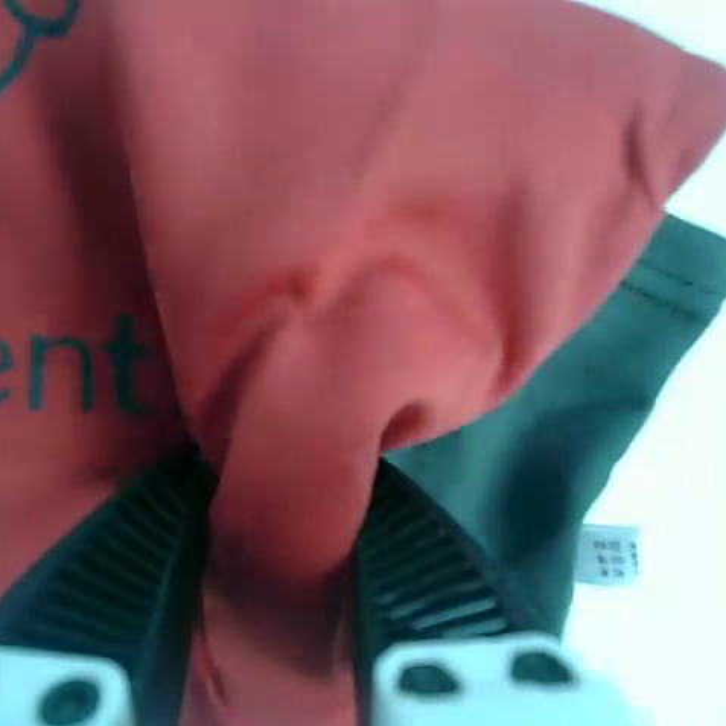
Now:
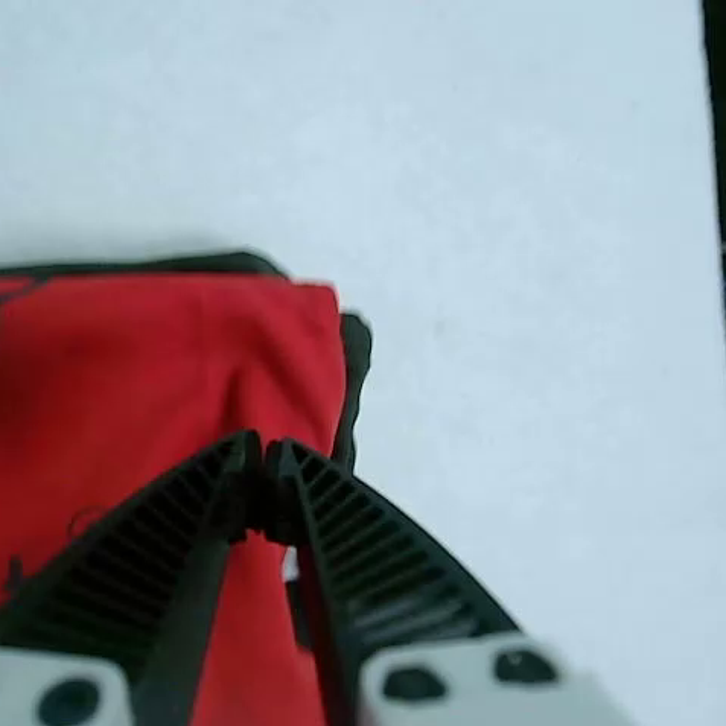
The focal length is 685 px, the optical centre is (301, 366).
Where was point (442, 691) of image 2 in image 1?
on the gripper
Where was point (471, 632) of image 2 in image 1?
on the gripper
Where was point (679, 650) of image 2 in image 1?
out of view
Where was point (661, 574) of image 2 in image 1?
out of view
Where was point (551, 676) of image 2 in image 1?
on the gripper
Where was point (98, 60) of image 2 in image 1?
out of view
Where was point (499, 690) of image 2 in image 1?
on the gripper
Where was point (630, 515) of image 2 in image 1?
out of view
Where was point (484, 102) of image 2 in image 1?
out of view
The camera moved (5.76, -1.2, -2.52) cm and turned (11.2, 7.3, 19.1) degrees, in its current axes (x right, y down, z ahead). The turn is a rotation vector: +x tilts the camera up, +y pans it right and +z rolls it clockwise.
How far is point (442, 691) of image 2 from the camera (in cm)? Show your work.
Match in image 1: it moves with the camera, so can't triangulate
Depth by eye ≈ 7.4 cm
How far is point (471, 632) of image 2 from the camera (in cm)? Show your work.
Match in image 1: it moves with the camera, so can't triangulate
Depth by eye ≈ 8.6 cm
